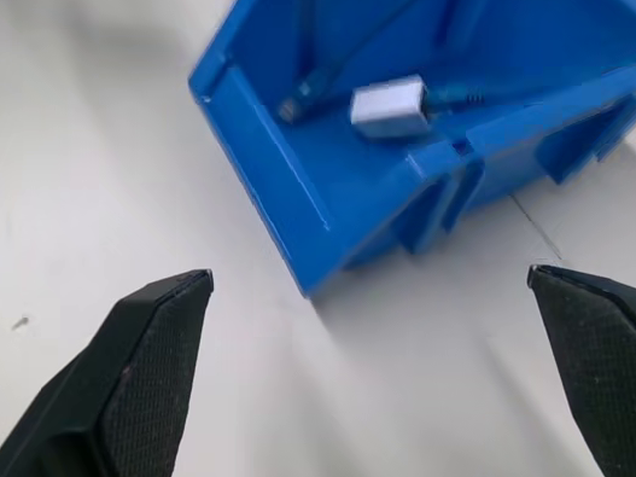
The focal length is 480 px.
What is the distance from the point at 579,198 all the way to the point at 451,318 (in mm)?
106

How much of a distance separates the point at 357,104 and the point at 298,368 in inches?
5.40

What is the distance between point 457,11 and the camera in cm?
26.3

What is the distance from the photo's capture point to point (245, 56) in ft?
0.701

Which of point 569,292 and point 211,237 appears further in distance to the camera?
point 211,237

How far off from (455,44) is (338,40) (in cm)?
8.6

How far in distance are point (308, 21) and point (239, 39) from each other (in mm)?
35

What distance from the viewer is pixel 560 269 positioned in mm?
96

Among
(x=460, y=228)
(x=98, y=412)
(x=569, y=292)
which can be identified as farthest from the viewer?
(x=460, y=228)

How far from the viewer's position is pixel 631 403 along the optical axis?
0.225 ft

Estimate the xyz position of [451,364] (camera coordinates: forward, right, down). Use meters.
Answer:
(0.202, 0.057, 0.054)

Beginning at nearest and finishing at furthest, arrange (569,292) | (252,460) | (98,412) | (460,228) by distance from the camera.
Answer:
(98,412) < (569,292) < (252,460) < (460,228)

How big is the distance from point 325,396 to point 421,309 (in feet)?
0.189

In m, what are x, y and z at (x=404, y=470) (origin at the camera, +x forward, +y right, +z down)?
(0.181, 0.033, 0.089)

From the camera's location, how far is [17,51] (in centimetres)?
28.1

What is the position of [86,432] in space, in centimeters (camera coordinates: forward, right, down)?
(5.7, -2.8, 2.3)

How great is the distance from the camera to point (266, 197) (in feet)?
0.658

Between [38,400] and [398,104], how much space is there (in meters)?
0.211

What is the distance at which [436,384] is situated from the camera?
0.197 meters

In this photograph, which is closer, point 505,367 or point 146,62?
point 505,367

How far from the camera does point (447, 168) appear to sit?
0.516 ft

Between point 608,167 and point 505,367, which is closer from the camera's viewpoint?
point 505,367

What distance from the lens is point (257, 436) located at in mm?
184
